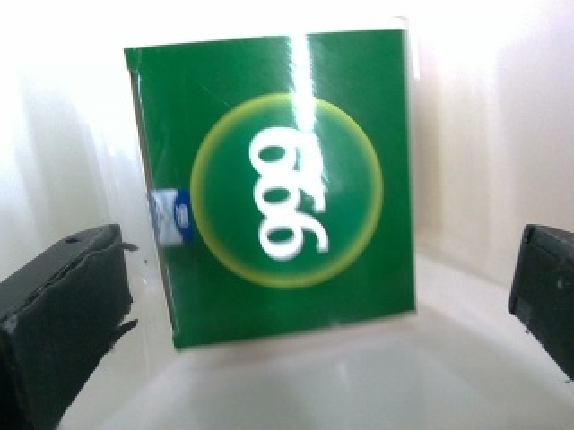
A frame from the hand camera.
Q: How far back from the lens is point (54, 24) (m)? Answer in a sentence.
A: Point (54, 24) has a depth from the camera of 0.162 m.
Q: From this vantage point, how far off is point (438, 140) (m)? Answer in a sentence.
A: The distance from the camera to point (438, 140) is 0.194 m.
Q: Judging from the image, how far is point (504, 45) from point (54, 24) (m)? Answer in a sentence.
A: Going straight from point (504, 45) to point (54, 24) covers 0.206 m.
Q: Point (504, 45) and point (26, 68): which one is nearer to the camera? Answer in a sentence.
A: In this photo, of point (504, 45) and point (26, 68), the one closer to the camera is point (26, 68).
